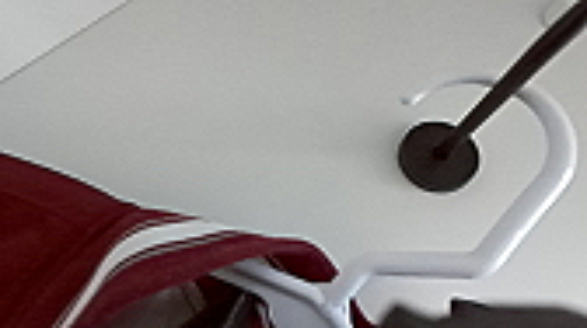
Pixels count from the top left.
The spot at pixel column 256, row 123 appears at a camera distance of 0.24 m.
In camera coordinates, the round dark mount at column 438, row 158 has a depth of 0.22 m.
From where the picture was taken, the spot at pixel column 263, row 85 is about 0.25 m away.
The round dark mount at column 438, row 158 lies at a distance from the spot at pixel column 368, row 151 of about 0.05 m.
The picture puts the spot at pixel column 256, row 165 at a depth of 0.23 m.
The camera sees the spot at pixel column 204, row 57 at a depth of 0.26 m.
